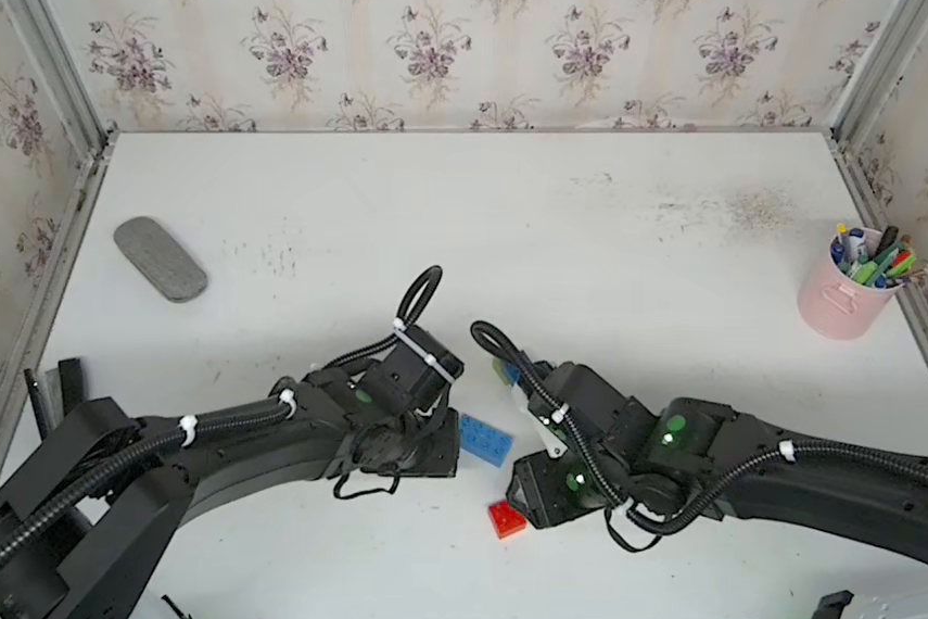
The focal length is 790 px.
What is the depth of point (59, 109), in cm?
115.6
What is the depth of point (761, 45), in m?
1.16
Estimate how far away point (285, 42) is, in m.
1.14
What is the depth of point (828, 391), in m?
0.96
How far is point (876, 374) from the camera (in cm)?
97.8
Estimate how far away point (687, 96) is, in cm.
123.0
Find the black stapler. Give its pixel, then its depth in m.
(56, 393), 0.914 m
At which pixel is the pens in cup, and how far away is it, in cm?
(860, 254), 96.3 cm
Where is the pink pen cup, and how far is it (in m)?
(834, 303), 0.945 m
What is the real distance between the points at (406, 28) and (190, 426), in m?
0.75
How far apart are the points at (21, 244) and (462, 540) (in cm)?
70.0
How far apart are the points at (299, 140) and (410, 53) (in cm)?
22.8
